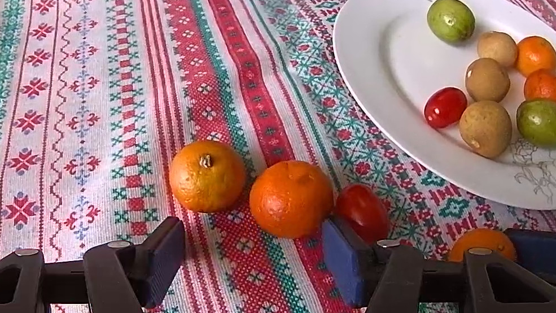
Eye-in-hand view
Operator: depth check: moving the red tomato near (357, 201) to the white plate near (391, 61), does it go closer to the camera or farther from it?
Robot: farther
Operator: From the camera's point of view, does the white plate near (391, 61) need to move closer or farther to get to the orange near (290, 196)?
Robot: closer
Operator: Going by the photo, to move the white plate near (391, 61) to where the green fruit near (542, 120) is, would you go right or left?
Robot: right
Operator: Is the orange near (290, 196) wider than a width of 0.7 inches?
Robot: yes
